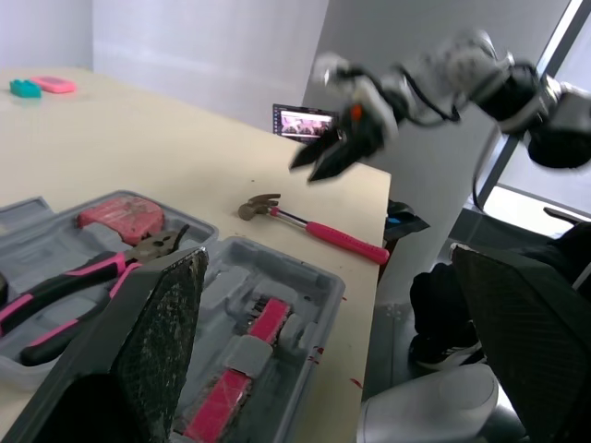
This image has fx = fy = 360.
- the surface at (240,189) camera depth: 18.7 inches
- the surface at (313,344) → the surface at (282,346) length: 0.8 inches
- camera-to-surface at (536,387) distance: 2.7 inches
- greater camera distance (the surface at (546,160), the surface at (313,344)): the surface at (546,160)
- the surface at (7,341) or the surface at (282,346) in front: the surface at (7,341)
